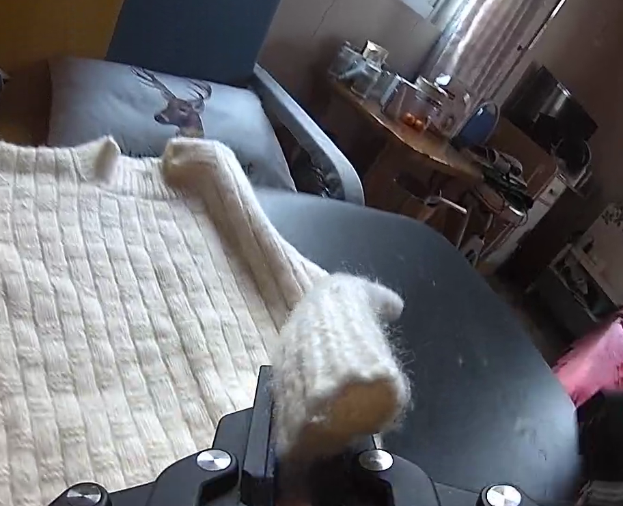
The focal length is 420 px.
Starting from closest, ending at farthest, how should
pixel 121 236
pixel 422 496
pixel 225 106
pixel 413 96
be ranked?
1. pixel 422 496
2. pixel 121 236
3. pixel 225 106
4. pixel 413 96

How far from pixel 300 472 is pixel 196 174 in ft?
1.302

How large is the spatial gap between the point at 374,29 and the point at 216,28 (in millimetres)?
784

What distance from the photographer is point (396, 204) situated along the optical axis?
4.426 feet

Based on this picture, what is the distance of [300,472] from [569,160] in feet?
8.612

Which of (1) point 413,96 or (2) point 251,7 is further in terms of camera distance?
(1) point 413,96

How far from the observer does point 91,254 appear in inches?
11.78

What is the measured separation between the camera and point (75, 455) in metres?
0.187

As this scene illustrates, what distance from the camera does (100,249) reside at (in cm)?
30.9

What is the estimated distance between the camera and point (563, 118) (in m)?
2.167

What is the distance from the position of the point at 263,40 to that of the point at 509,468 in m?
1.032

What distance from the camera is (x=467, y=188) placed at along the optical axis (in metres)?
1.537

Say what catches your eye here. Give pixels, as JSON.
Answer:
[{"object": "sleeve cuff", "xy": [343, 369]}]

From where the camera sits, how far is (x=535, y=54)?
1820mm

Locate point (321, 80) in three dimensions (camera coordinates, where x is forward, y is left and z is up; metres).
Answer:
(1.454, -0.041, 0.633)

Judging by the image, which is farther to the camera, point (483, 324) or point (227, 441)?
point (483, 324)

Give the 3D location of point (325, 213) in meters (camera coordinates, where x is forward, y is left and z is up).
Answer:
(0.595, -0.020, 0.056)

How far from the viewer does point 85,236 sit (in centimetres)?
30.9
